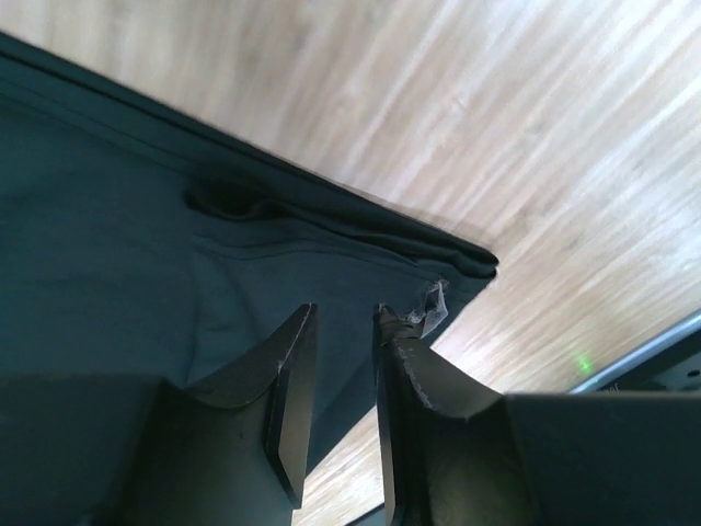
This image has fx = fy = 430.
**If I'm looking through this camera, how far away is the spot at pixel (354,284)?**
Approx. 208 mm.

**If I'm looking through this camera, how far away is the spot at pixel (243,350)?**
Approx. 246 mm.

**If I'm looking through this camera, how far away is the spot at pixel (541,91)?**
Approx. 142 mm.

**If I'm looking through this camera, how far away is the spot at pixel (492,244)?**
Approx. 186 mm.

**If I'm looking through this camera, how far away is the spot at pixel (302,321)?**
Approx. 123 mm.

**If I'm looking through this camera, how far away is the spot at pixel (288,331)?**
Approx. 114 mm.

